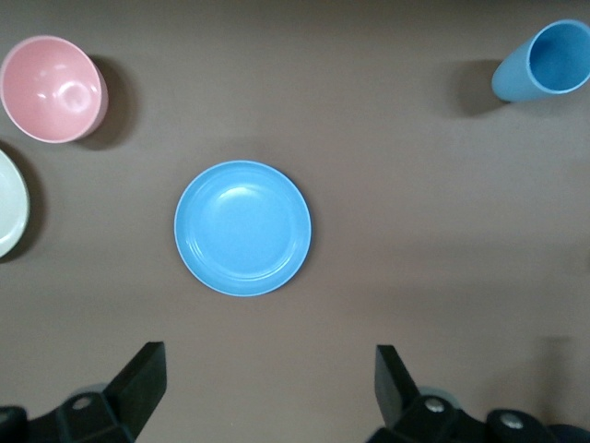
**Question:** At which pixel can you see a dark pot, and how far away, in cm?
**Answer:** No dark pot in view.

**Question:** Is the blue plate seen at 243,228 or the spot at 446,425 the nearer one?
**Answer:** The spot at 446,425.

